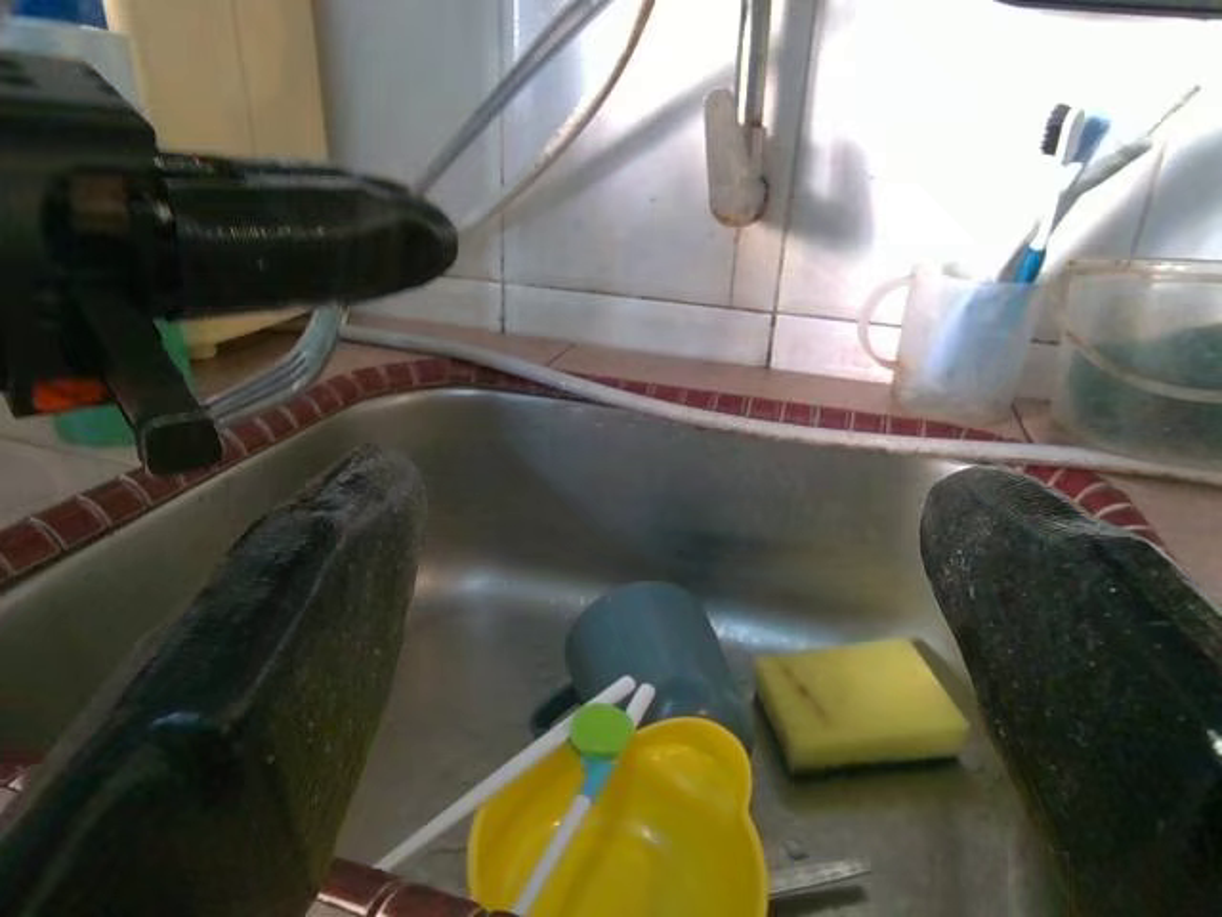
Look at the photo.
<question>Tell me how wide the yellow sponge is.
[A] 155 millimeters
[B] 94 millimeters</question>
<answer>[B] 94 millimeters</answer>
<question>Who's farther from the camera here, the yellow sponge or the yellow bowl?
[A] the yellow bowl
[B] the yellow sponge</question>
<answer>[B] the yellow sponge</answer>
